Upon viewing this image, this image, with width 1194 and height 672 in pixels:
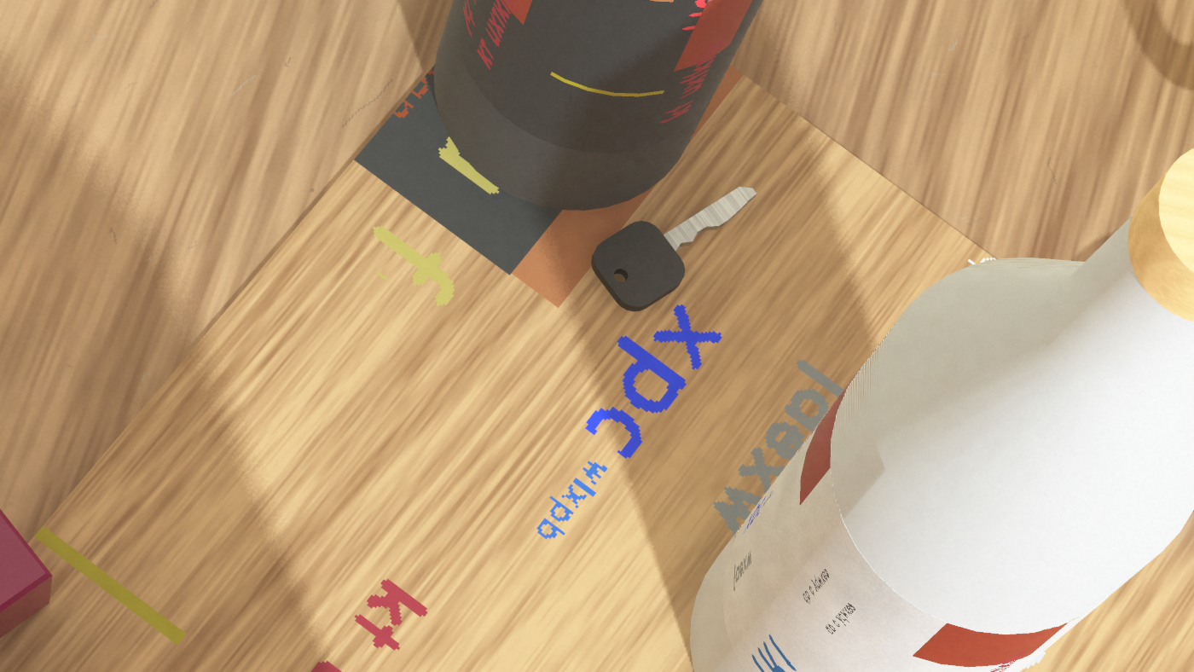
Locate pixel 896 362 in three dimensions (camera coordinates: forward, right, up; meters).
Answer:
(0.694, 0.064, -0.006)

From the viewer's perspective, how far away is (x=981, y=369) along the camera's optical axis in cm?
66.8

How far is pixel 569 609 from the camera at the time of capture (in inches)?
34.00

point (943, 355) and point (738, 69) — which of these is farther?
point (738, 69)

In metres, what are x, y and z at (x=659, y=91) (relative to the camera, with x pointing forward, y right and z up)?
(0.835, 0.016, 0.063)

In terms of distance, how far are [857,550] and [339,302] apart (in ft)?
0.696

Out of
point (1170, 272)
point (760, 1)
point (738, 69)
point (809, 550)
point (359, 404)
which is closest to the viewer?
point (1170, 272)

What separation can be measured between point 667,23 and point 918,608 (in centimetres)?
16.6

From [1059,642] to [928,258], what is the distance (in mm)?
116

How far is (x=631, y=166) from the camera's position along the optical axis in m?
0.882

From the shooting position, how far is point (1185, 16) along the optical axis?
96.6 cm

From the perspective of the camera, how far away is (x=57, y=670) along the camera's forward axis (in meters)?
0.832

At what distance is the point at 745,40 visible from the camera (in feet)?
3.070

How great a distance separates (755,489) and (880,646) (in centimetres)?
14.0

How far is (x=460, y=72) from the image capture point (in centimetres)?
87.7

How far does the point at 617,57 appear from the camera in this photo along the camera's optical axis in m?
0.814

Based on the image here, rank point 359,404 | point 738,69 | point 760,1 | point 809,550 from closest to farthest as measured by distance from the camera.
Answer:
point 809,550 → point 760,1 → point 359,404 → point 738,69

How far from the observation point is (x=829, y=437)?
0.734 m

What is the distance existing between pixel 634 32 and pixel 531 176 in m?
0.097

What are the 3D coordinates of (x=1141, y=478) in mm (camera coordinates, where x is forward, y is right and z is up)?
(669, 112, -29)

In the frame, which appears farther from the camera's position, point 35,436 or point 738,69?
point 738,69

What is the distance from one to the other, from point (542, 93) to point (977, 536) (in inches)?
8.44
